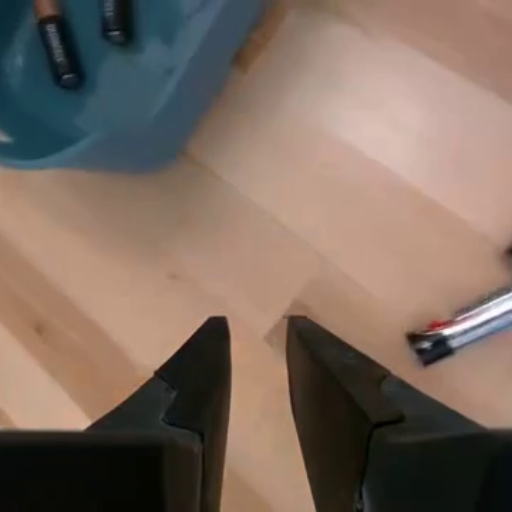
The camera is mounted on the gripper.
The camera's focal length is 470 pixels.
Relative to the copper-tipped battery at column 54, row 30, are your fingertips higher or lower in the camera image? lower
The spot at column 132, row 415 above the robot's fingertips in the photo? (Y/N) N
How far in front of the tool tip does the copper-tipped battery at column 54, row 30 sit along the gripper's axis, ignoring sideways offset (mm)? 155 millimeters
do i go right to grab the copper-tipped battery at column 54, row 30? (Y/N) N
